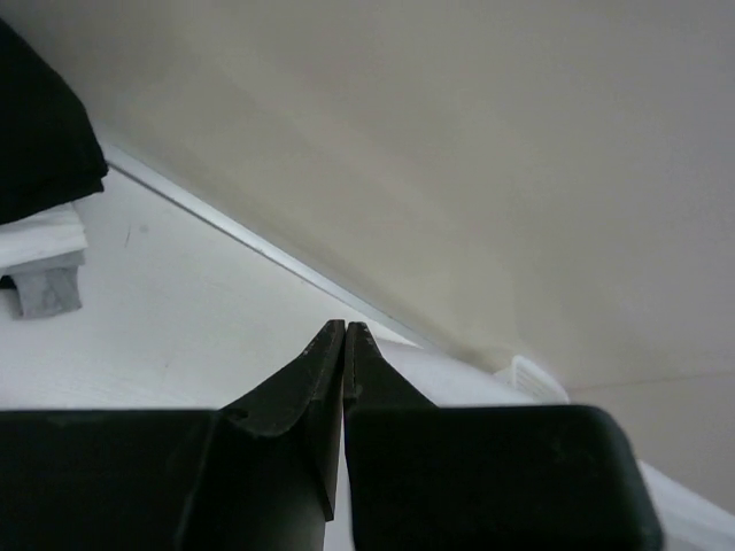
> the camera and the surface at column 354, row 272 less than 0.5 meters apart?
nope
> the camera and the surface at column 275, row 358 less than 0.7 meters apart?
yep
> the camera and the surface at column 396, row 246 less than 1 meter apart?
yep
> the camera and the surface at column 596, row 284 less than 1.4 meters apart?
yep
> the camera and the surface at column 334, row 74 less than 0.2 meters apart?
nope
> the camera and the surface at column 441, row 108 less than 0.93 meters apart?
yep
